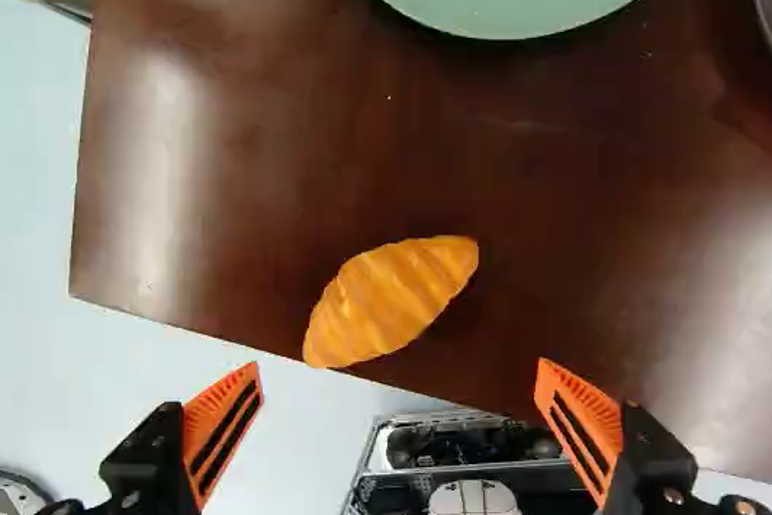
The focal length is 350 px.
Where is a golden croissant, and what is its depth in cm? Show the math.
Pixel: (389, 290)
Opposite edges: (309, 325), (473, 270)
Span in pixels = √((473 - 309)² + (325 - 270)²) = 173 px
Physical span ≈ 11.6 cm
Depth = focal length × physical span / span in pixels = 350 × 11.6 / 173 = 23.5 cm
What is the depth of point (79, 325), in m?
1.151
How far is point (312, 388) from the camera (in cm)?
107.0
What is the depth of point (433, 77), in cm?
23.8
